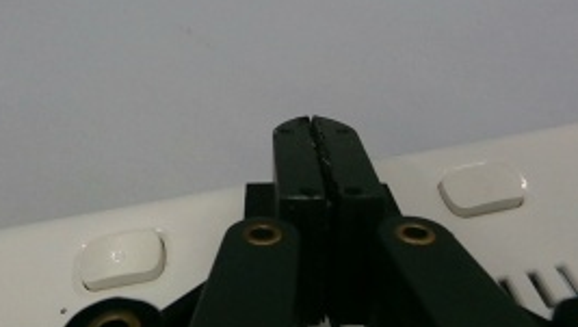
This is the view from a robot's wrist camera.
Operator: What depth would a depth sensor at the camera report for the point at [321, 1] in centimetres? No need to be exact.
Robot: 22 cm
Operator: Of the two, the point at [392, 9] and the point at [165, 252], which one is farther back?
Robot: the point at [392, 9]
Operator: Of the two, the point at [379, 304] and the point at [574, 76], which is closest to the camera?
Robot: the point at [379, 304]
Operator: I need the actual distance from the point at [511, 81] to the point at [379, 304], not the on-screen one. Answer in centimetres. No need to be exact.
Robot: 14 cm
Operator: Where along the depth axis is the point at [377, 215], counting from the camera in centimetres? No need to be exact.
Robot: 8 cm
